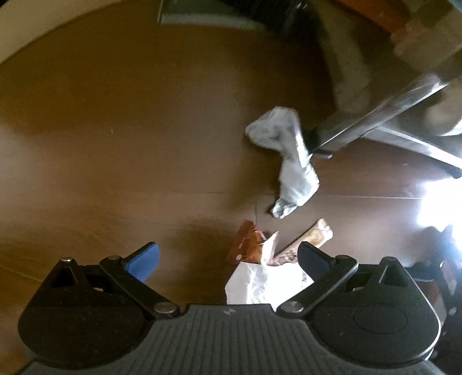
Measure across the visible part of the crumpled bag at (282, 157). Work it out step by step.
Actual size ≈ 12.3 cm
Endpoints: (268, 110), (298, 207)
Apparent size = √((298 - 268)² + (207 - 110)²) = 102 px
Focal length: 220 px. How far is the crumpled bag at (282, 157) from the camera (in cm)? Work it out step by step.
Distance from the camera = focal length · actual size / apparent size = 220 · 12.3 / 102 = 26.5 cm
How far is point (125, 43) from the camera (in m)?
0.278
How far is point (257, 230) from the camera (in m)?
0.260
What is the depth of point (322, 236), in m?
0.272
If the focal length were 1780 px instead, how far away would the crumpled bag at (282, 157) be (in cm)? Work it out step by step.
Distance from the camera = focal length · actual size / apparent size = 1780 · 12.3 / 102 = 214.6 cm
